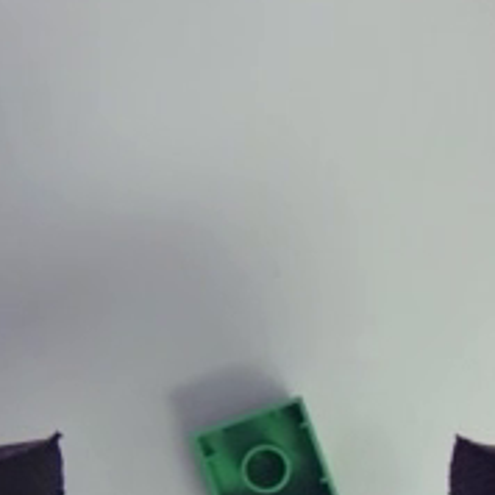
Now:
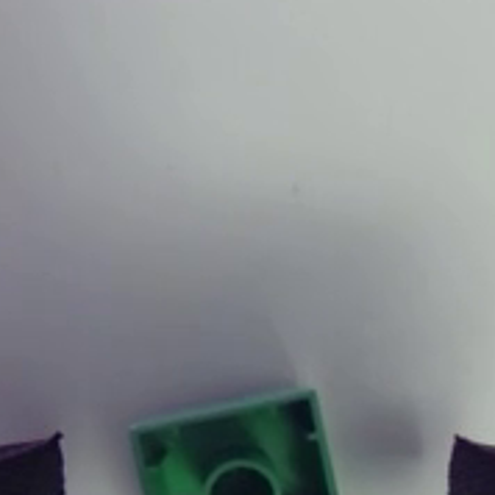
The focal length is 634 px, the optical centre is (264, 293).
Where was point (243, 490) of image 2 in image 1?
[266, 465]
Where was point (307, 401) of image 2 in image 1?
[297, 404]
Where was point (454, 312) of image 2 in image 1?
[391, 336]
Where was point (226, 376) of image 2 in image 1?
[246, 398]
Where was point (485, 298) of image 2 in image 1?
[411, 324]
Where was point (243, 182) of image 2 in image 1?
[240, 270]
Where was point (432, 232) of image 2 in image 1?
[369, 285]
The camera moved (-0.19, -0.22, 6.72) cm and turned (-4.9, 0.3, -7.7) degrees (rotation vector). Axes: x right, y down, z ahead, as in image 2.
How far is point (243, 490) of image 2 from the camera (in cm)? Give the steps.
In image 1: (266, 465)
Lens distortion: too large to triangulate
Depth by eye ≈ 10.8 cm
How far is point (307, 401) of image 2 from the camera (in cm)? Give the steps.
In image 1: (297, 404)
Lens distortion: small
Without the rotation = (297, 404) rotated by (4.9, -0.3, 7.7) degrees = (282, 352)
Shift in y = 352 - 401 = -49 px
Pixels from centre = 352 - 293 = 59 px
Depth = (focal length * move down - pixels from centre * move ahead) / shift = (634 * (-0.22) - 59 * 6.72) / (-49) = (-139.48 - 396.48) / (-49) = -535.96 / (-49) = 10.9 cm
